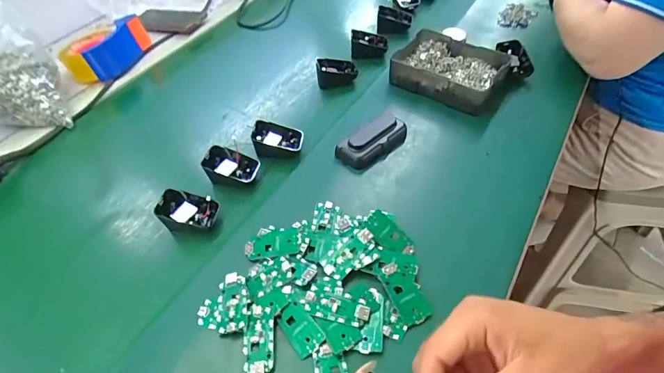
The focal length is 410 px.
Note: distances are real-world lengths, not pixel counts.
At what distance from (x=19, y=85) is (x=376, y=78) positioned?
1.870 ft

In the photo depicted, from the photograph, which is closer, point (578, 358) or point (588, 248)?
point (578, 358)

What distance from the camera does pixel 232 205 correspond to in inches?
20.87

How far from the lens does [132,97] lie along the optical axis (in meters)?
0.823

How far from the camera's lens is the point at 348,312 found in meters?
0.406

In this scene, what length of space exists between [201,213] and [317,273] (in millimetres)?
167

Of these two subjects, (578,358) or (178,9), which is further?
(178,9)

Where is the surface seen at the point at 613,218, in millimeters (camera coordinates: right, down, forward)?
(593, 67, 856)

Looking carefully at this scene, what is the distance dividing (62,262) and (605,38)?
44.43 inches

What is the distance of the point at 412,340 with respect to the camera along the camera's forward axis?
397mm

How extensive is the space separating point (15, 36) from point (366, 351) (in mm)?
652

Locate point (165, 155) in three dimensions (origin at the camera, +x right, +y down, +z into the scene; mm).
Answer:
(-385, -72, 939)

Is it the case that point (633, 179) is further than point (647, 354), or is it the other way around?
point (633, 179)

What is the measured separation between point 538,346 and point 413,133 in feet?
1.312

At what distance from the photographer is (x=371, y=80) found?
0.707m

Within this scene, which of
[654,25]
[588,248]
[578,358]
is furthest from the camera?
[588,248]

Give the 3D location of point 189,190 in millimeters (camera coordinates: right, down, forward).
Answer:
(-347, 9, 992)

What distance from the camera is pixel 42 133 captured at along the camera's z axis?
0.661m

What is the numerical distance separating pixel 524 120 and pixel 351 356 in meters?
0.450

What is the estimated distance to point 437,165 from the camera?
0.561m

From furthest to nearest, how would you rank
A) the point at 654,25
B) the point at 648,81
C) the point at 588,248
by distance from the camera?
the point at 588,248, the point at 648,81, the point at 654,25

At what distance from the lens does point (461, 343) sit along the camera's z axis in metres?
0.246

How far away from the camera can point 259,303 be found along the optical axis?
0.415 metres
